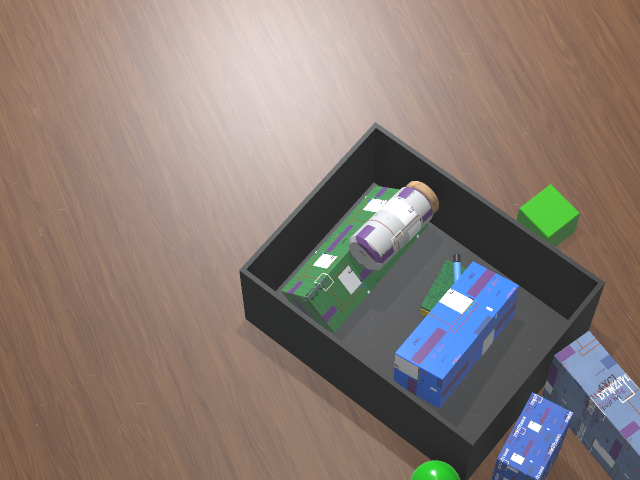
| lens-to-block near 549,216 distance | 8 ft |
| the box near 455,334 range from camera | 7 ft |
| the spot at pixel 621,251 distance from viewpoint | 8 ft |
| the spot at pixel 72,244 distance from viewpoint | 8 ft |
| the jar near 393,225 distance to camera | 8 ft |
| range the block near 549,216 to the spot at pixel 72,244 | 2 ft |
